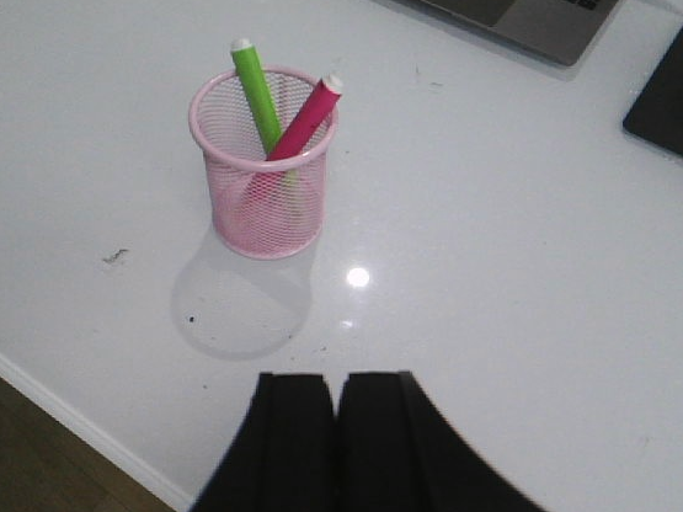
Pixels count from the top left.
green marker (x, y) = (257, 89)
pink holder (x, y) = (262, 166)
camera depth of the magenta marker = 36 cm
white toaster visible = No
